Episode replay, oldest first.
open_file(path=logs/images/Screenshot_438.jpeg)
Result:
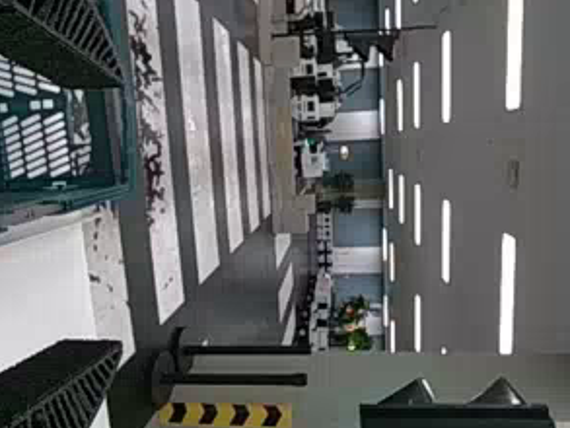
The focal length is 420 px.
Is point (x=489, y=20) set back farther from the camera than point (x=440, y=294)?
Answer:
no
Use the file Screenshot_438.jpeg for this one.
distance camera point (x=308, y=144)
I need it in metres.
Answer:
8.94 meters
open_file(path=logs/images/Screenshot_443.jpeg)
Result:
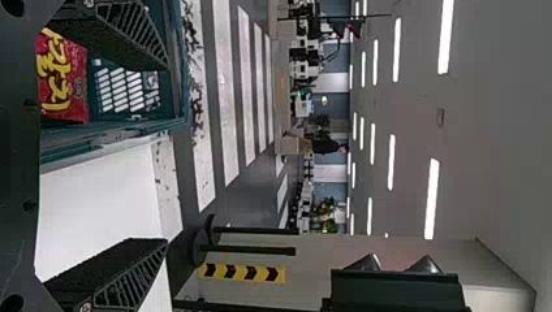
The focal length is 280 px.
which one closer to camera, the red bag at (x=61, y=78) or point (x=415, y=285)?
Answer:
the red bag at (x=61, y=78)
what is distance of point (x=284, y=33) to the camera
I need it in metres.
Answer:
6.18 meters
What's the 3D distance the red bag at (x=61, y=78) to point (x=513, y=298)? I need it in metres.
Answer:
2.96 meters
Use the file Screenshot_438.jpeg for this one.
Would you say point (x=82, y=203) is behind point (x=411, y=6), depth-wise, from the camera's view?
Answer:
no
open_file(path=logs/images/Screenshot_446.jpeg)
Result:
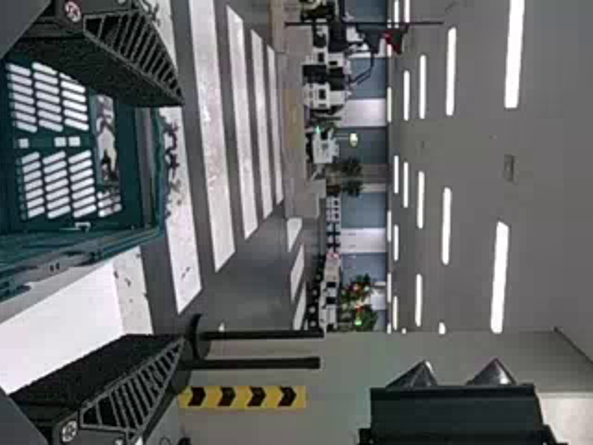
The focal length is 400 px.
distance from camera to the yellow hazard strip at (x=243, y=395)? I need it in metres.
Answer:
2.49 meters
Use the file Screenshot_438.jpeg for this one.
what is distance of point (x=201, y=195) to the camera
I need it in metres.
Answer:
3.36 meters
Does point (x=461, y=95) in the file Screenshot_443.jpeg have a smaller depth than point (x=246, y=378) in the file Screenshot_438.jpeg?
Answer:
no
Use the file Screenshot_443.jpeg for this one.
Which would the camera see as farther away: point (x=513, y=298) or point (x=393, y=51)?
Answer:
point (x=393, y=51)
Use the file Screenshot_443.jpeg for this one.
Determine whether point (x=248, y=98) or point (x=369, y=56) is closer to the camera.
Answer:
point (x=248, y=98)
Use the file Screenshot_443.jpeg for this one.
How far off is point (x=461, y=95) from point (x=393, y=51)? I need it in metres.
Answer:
3.25 meters
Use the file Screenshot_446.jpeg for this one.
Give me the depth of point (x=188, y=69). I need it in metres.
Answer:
2.79 meters
